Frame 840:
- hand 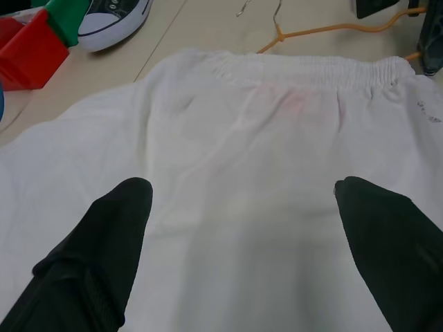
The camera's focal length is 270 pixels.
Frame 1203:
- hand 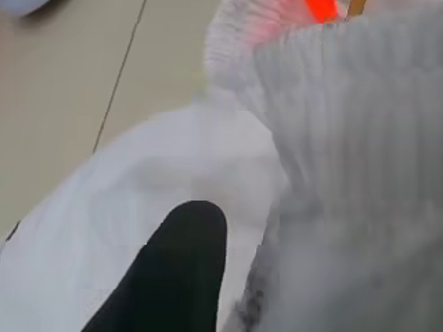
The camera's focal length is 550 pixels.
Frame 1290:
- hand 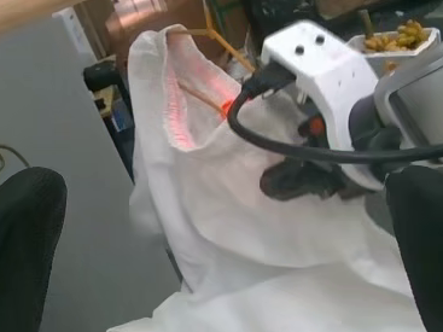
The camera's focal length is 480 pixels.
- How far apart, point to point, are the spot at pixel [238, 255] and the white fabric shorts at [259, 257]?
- 23 millimeters
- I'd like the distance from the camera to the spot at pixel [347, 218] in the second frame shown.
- 65 millimeters
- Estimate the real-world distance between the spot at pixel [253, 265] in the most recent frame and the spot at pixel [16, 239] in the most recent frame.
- 357 millimeters
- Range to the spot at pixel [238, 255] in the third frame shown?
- 402 millimeters
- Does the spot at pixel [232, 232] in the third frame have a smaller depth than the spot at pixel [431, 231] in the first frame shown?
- No
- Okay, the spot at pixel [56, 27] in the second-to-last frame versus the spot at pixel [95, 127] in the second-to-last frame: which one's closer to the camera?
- The spot at pixel [95, 127] in the second-to-last frame
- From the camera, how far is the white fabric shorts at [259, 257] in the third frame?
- 385 millimeters
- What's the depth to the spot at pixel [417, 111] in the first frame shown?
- 219 millimeters
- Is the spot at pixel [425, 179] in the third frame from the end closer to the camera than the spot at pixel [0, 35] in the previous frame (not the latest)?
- Yes
